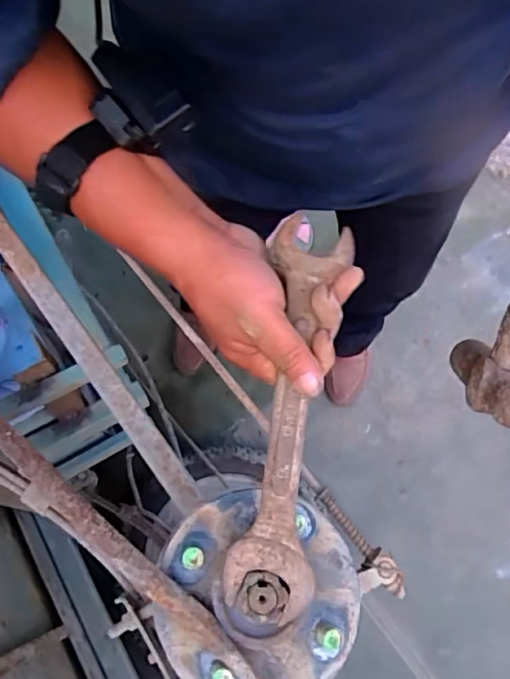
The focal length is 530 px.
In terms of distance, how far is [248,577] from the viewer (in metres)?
0.333

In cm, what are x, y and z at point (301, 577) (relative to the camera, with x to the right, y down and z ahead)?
(2.9, 14.9, 33.0)

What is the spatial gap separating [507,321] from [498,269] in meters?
0.949

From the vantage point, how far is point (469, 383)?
1.415 ft

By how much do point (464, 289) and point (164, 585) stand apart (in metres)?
1.079

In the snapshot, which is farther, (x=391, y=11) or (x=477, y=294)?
(x=477, y=294)

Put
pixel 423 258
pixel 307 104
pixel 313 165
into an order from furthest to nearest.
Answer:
pixel 423 258
pixel 313 165
pixel 307 104

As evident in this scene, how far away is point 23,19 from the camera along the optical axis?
268mm

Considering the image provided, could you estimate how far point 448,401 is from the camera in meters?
1.199

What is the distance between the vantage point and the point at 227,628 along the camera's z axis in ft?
1.088

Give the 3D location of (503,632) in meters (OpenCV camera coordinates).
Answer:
(0.486, 0.572, 1.029)

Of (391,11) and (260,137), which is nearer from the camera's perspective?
(391,11)

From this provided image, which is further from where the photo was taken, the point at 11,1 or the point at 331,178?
the point at 331,178

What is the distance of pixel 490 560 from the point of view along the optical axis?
1.083 meters

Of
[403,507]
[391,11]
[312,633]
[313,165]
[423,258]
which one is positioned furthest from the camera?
[403,507]

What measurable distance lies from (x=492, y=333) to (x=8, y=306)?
1004mm

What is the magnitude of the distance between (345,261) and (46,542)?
813 mm

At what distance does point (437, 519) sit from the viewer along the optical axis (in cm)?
113.8

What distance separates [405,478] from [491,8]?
1.058m

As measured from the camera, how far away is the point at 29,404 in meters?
0.587

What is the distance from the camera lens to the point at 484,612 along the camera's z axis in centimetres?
104.9

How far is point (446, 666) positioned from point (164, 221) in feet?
3.602

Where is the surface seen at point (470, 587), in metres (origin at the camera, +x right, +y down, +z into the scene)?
(0.438, 0.504, 1.071)
